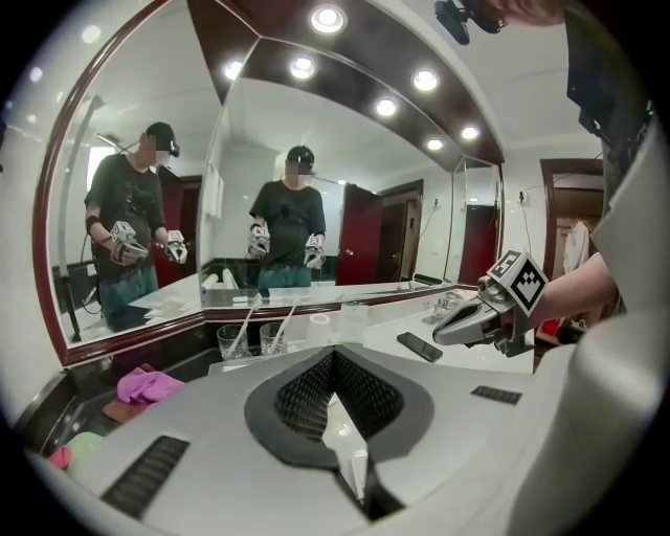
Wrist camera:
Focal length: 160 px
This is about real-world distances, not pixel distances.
The segment joining the spot at (x=361, y=130) and the spot at (x=459, y=153) has a length of eighty-six centimetres.
The distance between the camera and the spot at (x=361, y=130) comes out to one hundred fifteen centimetres.
The estimated depth of the spot at (x=327, y=117) from the camera is one hundred four centimetres.
From the viewpoint of this photo, the spot at (x=287, y=289) is one hundred six centimetres away.
Along the camera's viewing axis, the spot at (x=383, y=165) is one hundred sixty-nine centimetres out.
